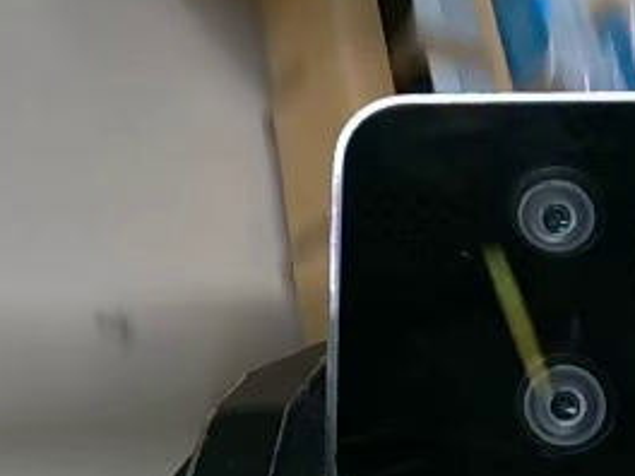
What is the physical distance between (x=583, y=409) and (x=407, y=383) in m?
0.016

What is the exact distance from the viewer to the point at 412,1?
251 mm

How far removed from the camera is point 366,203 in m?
0.090

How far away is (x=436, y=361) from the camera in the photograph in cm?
8.6

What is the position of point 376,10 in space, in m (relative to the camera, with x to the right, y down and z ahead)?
(0.016, -0.061, 0.260)

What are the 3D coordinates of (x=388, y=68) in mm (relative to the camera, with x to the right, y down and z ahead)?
(19, -44, 254)

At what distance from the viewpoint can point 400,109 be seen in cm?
9.2

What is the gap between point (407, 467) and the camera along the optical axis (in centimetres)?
8.3

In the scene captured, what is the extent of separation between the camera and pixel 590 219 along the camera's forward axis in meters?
0.087

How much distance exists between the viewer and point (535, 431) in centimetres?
8.3

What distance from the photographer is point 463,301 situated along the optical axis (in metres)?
0.087

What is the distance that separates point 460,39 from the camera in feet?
0.848

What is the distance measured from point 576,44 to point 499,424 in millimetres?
223

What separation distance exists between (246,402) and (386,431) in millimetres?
12

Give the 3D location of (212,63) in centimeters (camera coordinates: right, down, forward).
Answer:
(-2.8, -4.8, 27.4)
